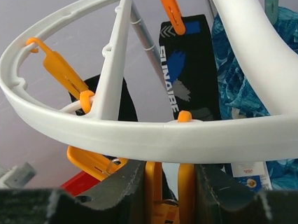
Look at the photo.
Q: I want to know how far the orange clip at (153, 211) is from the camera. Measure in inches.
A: 4in.
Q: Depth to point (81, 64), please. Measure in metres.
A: 0.58m.
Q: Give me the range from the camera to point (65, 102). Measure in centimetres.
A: 61cm.
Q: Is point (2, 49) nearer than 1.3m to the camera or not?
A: Yes.
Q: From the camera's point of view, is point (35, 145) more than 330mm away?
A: Yes.
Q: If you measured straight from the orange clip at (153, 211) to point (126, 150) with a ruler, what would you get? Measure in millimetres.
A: 26mm.
